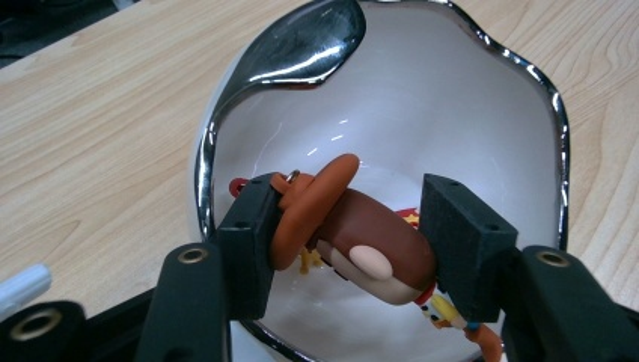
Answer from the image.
- Between the spot at pixel <587, 77> and the spot at pixel <39, 65>, how much farther out is the latter?
- Looks like 1.6 in.
- Note to self: check how much farther the spot at pixel <513, 163> is from the camera than the spot at pixel <487, 217>.
- Something like 2.3 in.
- Compute the depth of the spot at pixel <464, 312> in camera coordinates.
- The depth is 3.0 in.
